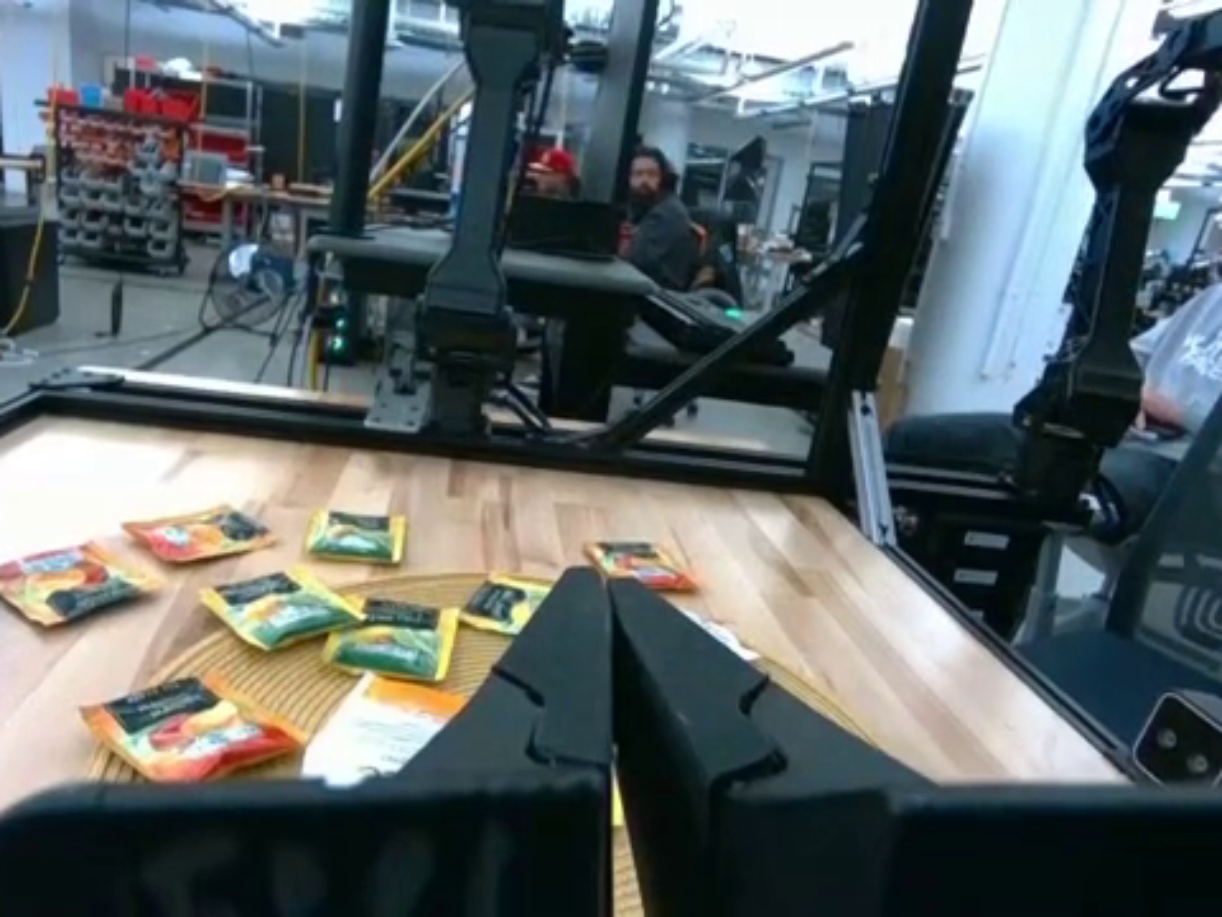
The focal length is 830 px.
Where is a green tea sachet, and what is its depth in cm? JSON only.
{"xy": [398, 640], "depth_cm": 44.2}
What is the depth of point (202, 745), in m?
0.331
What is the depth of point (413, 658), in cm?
42.5
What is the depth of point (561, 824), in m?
0.036
